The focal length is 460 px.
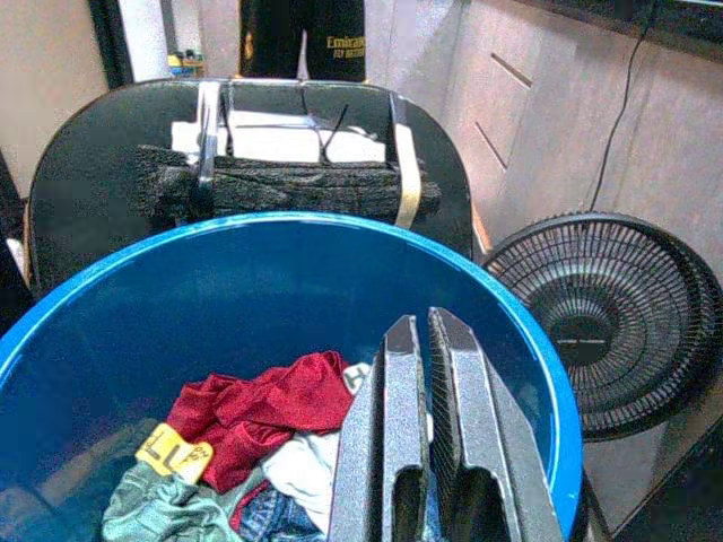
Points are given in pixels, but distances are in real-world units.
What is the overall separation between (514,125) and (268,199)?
1.054 metres

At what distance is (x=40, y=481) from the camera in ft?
0.804

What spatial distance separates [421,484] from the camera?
0.073m

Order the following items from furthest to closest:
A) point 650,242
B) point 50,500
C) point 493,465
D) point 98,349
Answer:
point 650,242, point 98,349, point 50,500, point 493,465

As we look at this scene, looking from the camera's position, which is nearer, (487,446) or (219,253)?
(487,446)

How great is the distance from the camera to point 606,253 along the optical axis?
1.859 feet

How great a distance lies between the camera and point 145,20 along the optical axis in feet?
3.028

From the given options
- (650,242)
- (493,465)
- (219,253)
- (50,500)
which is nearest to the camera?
(493,465)

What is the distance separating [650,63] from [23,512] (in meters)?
0.912

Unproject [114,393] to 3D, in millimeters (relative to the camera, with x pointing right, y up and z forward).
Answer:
(-176, -87, 323)

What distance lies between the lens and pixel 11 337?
9.48 inches

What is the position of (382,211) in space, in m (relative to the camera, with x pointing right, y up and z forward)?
(0.016, 0.052, 0.401)

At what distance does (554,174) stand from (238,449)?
3.033 feet

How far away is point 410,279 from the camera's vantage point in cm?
37.2

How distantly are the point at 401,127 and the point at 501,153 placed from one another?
3.243 ft

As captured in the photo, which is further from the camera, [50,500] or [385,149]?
[385,149]

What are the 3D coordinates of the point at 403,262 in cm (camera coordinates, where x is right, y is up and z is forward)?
(3.2, 0.7, 36.9)

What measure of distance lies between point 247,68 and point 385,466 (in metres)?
1.248

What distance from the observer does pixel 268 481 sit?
1.123 feet

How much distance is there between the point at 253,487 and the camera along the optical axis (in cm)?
33.7

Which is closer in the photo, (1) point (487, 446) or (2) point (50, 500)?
(1) point (487, 446)

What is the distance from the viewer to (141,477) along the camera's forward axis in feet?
1.083

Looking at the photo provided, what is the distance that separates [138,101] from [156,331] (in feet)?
0.674
